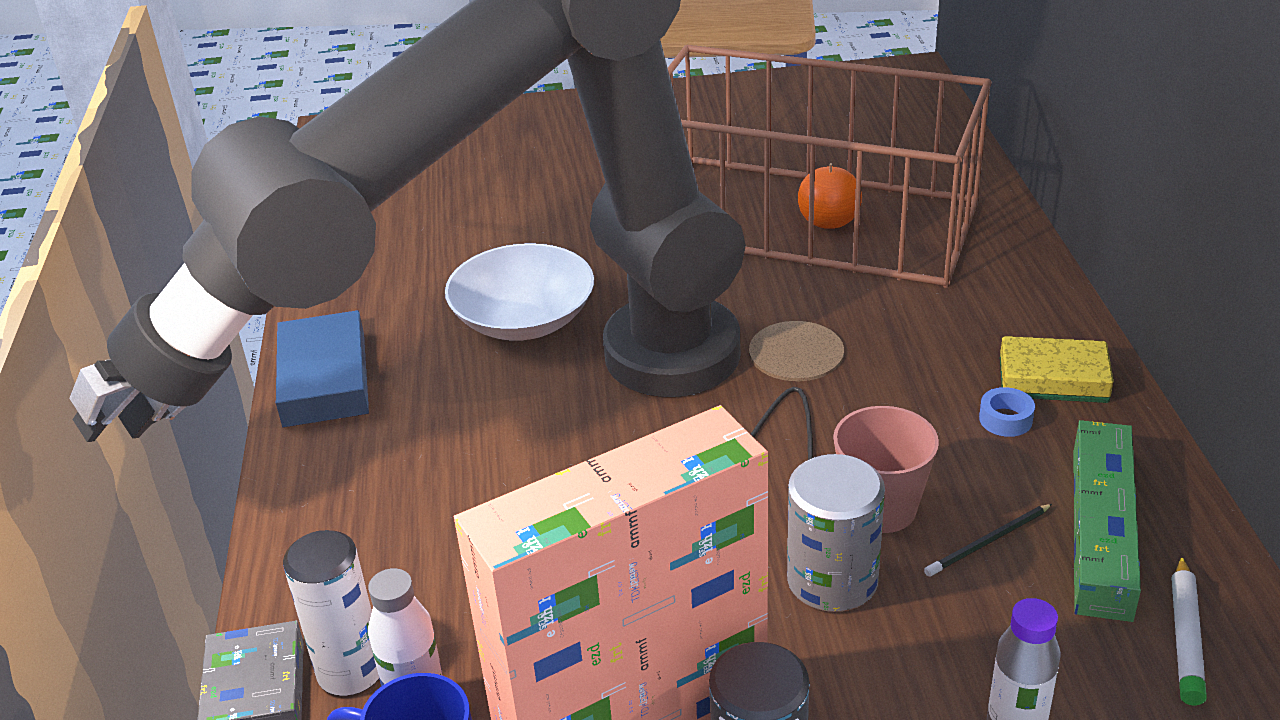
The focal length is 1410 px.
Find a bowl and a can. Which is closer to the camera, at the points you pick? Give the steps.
Bowl: pixel (520, 290), depth ≈ 150.7 cm
Can: pixel (834, 532), depth ≈ 107.5 cm
Depths: 107.5 < 150.7
Closer: can
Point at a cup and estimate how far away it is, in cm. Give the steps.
Position in the image: (891, 450)
Edge pixels: (866, 408), (919, 500)
Apparent size = sqrt((919 - 866)^2 + (500 - 408)^2) = 106 px
Physical size ≈ 9.2 cm
Depth = focal length * physical size / apparent size = 1410 * 9.2 / 106 = 122.4 cm
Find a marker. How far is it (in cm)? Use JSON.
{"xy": [1188, 636], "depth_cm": 107.2}
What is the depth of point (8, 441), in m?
1.169
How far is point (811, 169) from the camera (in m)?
1.453
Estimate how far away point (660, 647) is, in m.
0.942
